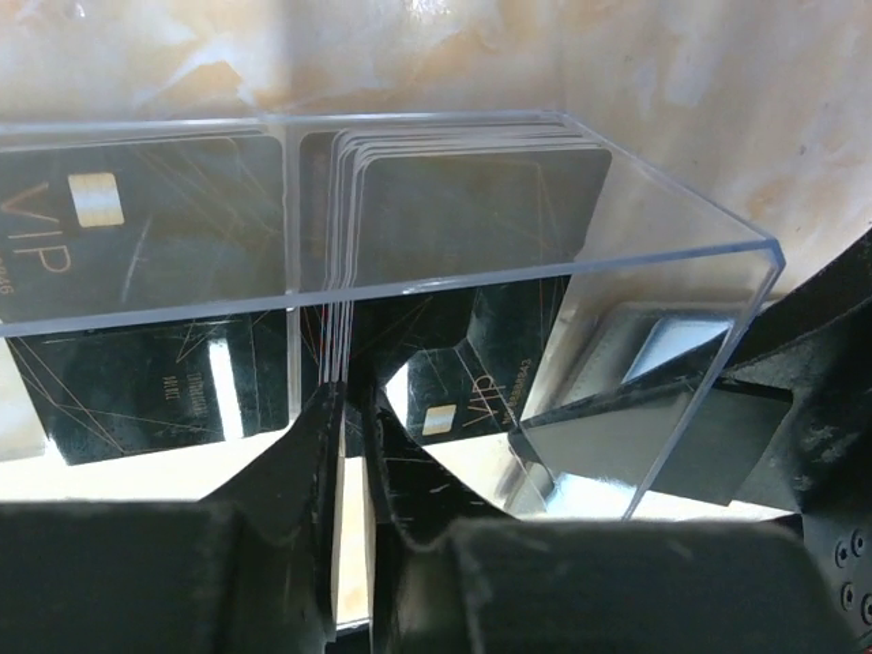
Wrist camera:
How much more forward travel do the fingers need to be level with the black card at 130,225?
Roughly 1.6 cm.
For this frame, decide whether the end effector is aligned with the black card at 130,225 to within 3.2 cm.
no
